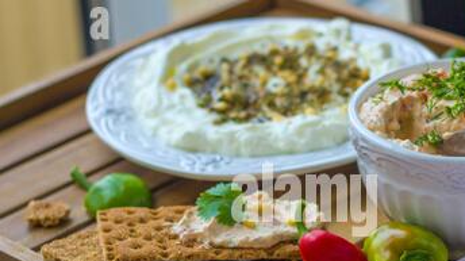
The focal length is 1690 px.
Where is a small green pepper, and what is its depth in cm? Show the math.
Pixel: (403, 254)
Edges: (365, 253), (446, 256)
Size in pixels = sqrt((446 - 365)**2 + (256 - 253)**2) = 81 px
Physical size ~ 4.1 cm
Depth = focal length * physical size / size in pixels = 1690 * 4.1 / 81 = 85.5 cm
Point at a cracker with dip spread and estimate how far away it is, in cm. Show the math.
Pixel: (206, 230)
Edges: (100, 238), (319, 219)
Size in pixels = sqrt((319 - 100)**2 + (238 - 219)**2) = 220 px
Physical size ~ 11.4 cm
Depth = focal length * physical size / size in pixels = 1690 * 11.4 / 220 = 87.6 cm
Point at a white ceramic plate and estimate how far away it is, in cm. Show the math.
Pixel: (211, 167)
Edges: (92, 126), (433, 58)
Size in pixels = sqrt((433 - 92)**2 + (126 - 58)**2) = 348 px
Physical size ~ 20.5 cm
Depth = focal length * physical size / size in pixels = 1690 * 20.5 / 348 = 99.6 cm
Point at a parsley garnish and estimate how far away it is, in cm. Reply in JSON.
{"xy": [464, 85], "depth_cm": 86.8}
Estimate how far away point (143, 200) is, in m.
0.940
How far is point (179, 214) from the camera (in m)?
0.909
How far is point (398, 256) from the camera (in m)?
0.856
